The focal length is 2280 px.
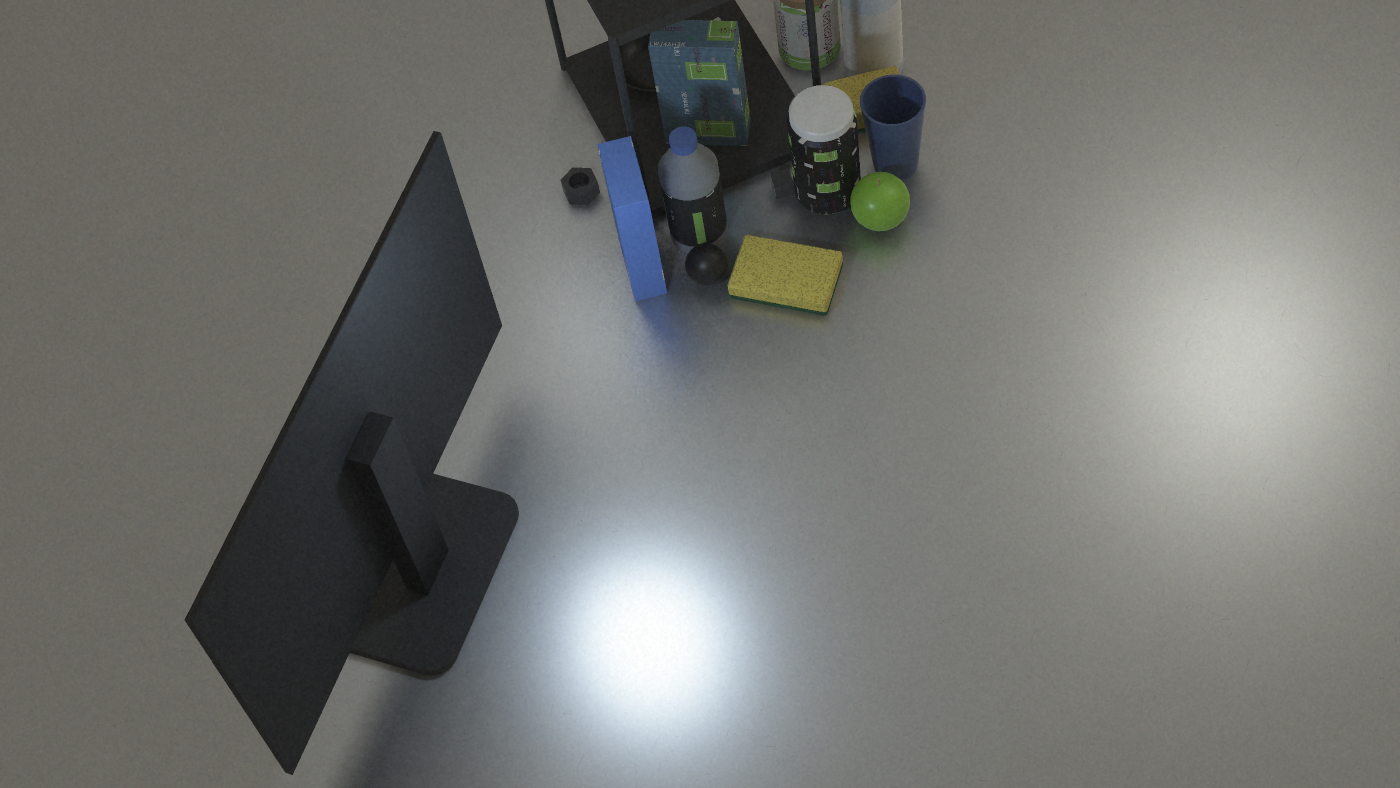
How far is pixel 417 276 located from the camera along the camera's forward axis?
7.275ft

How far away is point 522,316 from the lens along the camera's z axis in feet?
8.413

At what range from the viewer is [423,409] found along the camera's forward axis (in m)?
2.314

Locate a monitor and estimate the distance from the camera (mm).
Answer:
(361, 482), 2190 mm

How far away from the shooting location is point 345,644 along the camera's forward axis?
226.5 centimetres

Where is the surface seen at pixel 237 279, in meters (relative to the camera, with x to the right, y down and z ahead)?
(-0.535, -0.132, 2.633)

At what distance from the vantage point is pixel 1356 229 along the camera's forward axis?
2511mm

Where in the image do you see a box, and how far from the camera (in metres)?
(701, 80), 2.546 metres

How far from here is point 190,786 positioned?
230.0 cm

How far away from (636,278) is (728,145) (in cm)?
22.5

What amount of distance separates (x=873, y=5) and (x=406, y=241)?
68.3cm

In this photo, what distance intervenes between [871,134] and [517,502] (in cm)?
57.1

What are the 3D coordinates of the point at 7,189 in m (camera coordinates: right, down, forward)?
(-0.833, -0.246, 2.740)

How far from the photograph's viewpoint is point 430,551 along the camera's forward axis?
92.63 inches

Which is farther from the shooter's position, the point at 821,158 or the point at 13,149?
the point at 13,149

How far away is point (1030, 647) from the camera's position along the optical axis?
2.286m

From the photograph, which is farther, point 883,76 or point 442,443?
point 883,76

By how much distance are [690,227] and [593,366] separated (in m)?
0.190

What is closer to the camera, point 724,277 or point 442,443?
point 442,443
